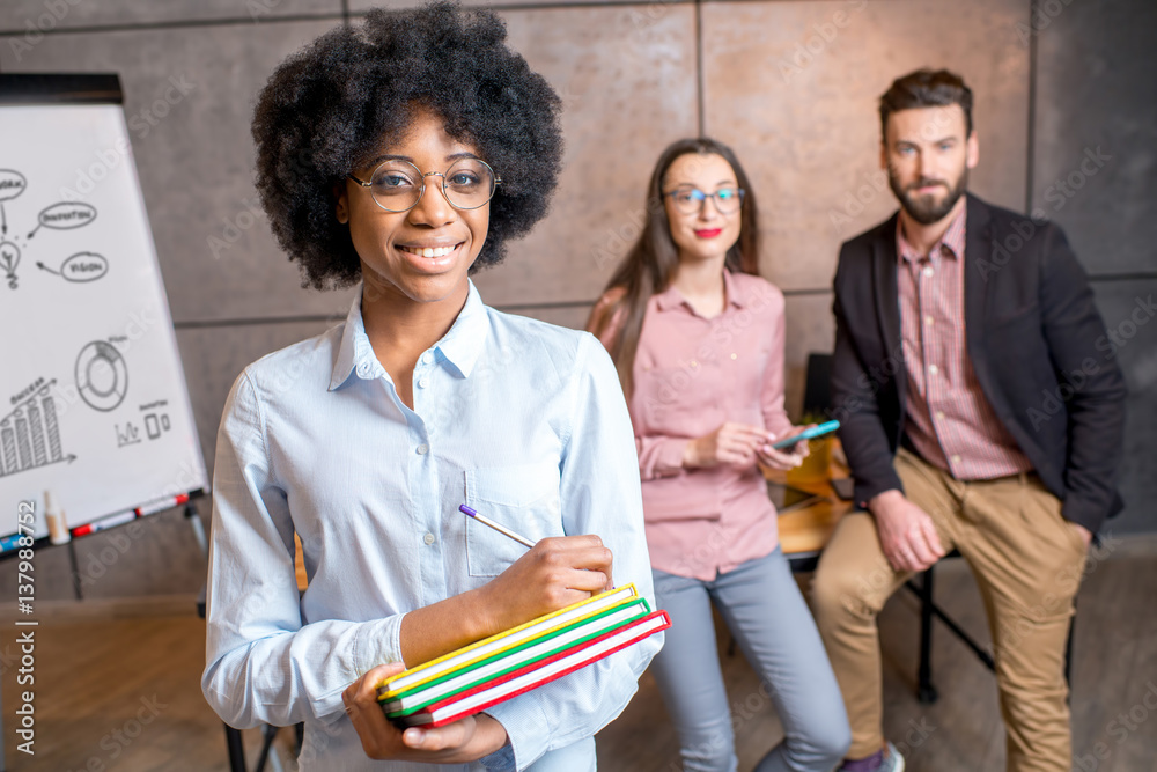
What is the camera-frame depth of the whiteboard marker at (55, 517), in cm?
219.3
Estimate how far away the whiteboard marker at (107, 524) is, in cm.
232.8
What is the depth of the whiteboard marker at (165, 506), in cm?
244.7
